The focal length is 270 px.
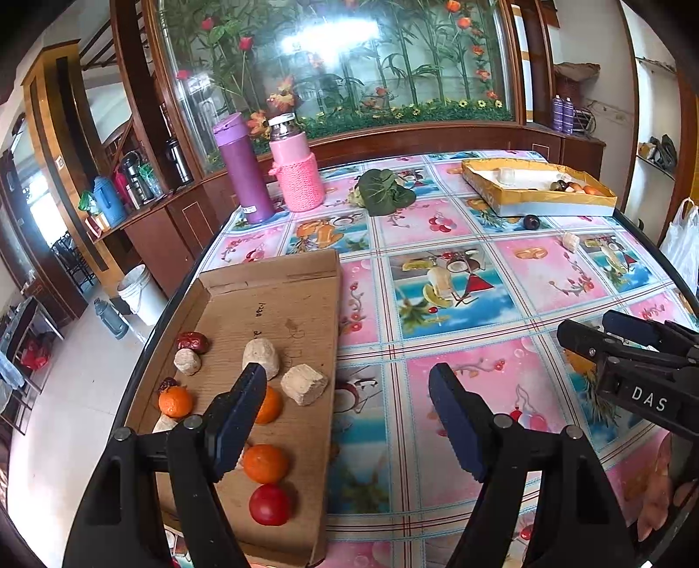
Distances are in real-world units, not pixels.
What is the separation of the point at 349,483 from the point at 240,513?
0.091m

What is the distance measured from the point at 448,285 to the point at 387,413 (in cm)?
15.5

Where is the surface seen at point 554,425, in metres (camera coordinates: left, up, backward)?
(-0.160, -0.102, -0.144)

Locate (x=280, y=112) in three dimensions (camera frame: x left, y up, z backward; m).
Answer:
(0.331, 0.891, -1.066)

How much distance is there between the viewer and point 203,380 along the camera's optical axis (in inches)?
9.52

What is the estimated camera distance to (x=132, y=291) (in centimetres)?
138.5

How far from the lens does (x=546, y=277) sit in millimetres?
253

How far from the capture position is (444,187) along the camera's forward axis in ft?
1.521

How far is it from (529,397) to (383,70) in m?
1.429

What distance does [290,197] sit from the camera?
0.467 m

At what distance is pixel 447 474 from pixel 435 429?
0.037 meters

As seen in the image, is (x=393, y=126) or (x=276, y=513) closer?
(x=276, y=513)

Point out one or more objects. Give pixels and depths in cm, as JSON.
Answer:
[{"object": "white bucket", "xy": [140, 292], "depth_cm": 142.2}, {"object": "red tomato", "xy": [270, 503], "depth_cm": 12.8}, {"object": "red date", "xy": [192, 341], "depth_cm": 25.8}, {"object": "brown cardboard tray", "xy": [279, 301], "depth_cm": 30.8}, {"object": "pink knit-covered flask", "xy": [297, 168], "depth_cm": 42.6}, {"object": "purple bottle", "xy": [243, 168], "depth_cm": 42.8}]

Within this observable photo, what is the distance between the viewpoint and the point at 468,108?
1.054m

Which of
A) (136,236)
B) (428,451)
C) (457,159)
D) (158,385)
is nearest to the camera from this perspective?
(428,451)

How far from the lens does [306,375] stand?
197 millimetres

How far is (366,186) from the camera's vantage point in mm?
405

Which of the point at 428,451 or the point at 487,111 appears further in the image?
the point at 487,111
